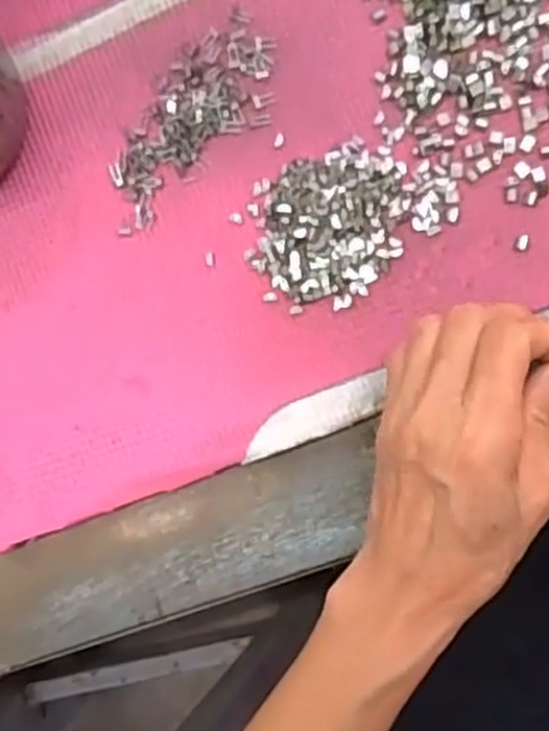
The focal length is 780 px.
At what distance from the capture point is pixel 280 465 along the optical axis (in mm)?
384

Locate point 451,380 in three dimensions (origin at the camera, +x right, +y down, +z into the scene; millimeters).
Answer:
(68, 7, 292)

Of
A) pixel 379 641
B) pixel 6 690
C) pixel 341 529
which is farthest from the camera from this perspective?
pixel 6 690

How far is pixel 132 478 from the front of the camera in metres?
0.39

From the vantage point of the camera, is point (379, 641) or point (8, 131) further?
point (8, 131)

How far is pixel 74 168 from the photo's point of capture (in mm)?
425

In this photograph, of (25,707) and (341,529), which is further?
(25,707)

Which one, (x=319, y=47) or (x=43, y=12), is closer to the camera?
(x=319, y=47)

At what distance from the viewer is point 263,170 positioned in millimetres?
394

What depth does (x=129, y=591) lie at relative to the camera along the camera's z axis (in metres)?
0.39

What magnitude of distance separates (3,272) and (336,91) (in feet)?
0.62

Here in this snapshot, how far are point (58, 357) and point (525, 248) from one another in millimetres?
231

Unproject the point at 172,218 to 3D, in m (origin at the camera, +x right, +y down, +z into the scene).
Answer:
(-0.047, -0.068, 0.405)

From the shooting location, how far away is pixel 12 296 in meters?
0.42

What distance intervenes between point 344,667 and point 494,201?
0.22 meters

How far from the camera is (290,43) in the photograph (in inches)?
15.76

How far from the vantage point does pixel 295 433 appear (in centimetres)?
36.9

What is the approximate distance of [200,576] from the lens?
0.38m

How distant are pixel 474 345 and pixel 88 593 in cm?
23.5

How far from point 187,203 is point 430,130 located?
12.1cm

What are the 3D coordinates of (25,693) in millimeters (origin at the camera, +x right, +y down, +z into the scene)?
(-308, 416, 974)

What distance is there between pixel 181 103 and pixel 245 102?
0.03 m

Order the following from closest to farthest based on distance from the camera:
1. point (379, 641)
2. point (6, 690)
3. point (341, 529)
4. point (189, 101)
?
point (379, 641) → point (341, 529) → point (189, 101) → point (6, 690)
